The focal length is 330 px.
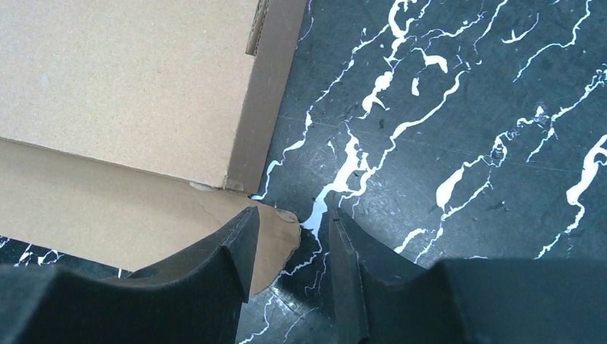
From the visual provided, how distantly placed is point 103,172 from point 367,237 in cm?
18.1

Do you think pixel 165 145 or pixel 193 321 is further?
pixel 165 145

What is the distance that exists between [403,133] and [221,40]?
0.378ft

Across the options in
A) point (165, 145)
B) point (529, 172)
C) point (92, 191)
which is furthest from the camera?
point (92, 191)

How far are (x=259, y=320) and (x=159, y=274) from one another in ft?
0.452

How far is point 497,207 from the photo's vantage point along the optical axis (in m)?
0.186

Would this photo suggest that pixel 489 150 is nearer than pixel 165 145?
No

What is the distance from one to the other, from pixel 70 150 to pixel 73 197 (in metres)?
0.079

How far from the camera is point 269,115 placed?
184 millimetres

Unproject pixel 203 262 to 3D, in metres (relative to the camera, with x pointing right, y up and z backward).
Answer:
(-0.025, -0.023, -0.082)

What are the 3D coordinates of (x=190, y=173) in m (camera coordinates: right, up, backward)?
(-0.048, -0.001, -0.140)

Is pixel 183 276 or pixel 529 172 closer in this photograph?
pixel 183 276

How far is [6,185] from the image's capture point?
21.3cm

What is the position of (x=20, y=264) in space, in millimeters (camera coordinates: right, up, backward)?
(-184, -60, -211)

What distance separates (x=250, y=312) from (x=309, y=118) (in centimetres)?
12.3

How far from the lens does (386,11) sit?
0.673 ft

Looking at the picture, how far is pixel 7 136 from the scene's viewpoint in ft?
0.496

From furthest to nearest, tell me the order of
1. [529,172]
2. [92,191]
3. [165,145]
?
1. [92,191]
2. [529,172]
3. [165,145]

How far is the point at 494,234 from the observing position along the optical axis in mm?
184

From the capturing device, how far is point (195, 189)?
0.659 feet

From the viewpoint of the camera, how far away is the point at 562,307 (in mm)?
30

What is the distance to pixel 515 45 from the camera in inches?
7.67

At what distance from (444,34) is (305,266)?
16.6 centimetres
